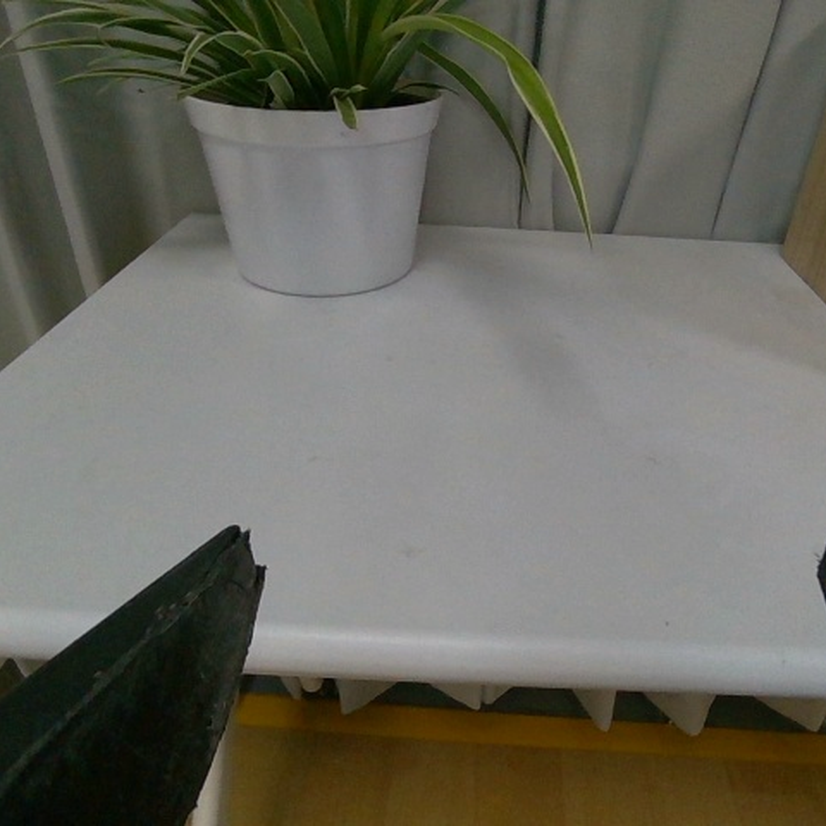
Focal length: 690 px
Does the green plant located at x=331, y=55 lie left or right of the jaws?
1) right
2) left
2) left
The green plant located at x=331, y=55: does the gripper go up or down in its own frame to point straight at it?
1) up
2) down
1) up
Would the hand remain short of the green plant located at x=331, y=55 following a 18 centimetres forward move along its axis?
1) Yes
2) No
1) Yes
